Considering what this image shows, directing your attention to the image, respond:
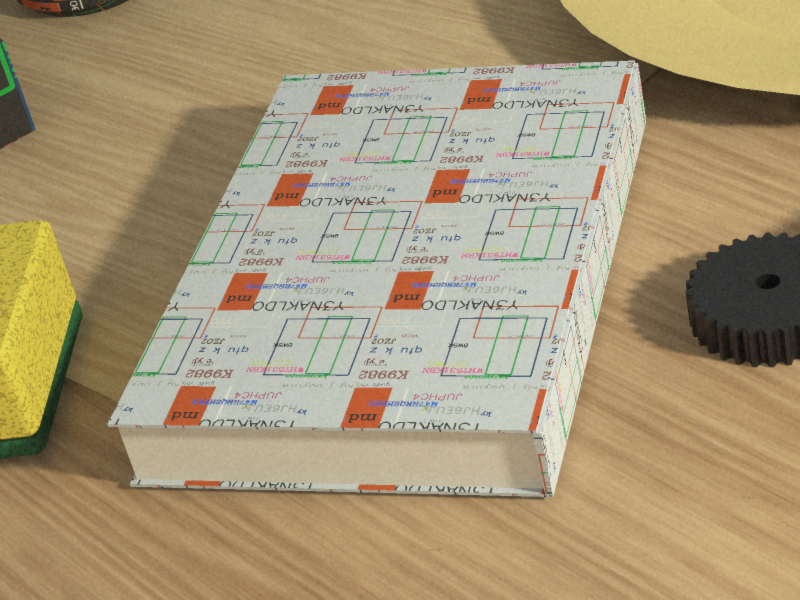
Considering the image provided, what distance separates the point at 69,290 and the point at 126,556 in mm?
109

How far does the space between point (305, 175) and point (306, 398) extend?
0.108 m

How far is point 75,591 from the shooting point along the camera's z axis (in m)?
0.523

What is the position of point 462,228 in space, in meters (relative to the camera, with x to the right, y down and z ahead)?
(0.018, -0.021, 0.576)

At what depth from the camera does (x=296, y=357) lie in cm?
54.3

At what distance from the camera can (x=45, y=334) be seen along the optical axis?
58.1 centimetres

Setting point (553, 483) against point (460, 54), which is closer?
point (553, 483)

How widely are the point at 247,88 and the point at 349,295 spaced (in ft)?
0.565

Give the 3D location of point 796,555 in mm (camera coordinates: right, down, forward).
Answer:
(97, 62, 484)

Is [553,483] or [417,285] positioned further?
[417,285]

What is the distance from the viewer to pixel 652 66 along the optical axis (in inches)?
26.39

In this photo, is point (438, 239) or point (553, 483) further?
point (438, 239)

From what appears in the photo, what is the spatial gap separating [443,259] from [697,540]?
4.67 inches

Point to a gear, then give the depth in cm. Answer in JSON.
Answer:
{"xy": [748, 300], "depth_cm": 54.6}

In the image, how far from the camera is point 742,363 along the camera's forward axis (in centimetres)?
54.4

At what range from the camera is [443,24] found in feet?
2.363

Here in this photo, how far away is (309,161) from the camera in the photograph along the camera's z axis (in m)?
0.621

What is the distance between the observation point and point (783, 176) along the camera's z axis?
1.997 feet
